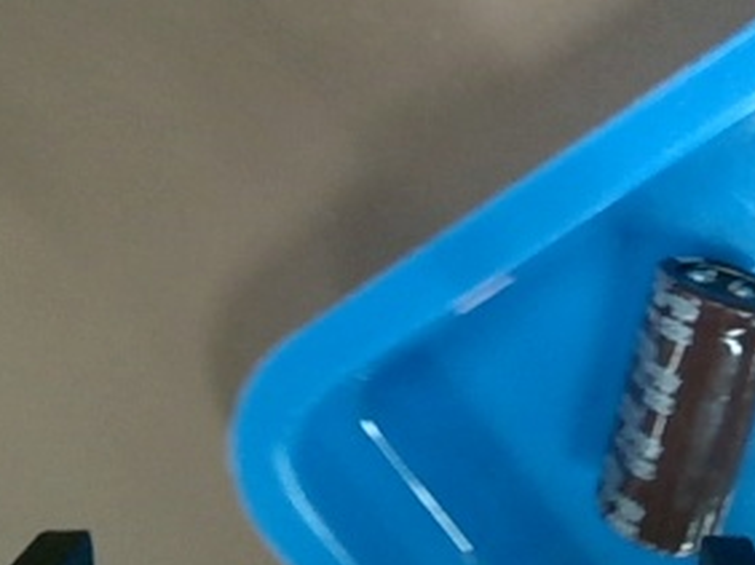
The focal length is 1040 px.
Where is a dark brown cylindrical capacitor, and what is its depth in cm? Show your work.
Pixel: (710, 325)
Edges: (645, 543), (729, 267)
Size in pixels = sqrt((729 - 645)**2 + (543 - 267)**2) = 288 px
Real size ~ 6.4 cm
Depth = focal length * real size / size in pixels = 1040 * 6.4 / 288 = 23.1 cm
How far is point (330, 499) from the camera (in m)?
0.239
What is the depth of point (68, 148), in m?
0.247
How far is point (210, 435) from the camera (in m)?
0.266
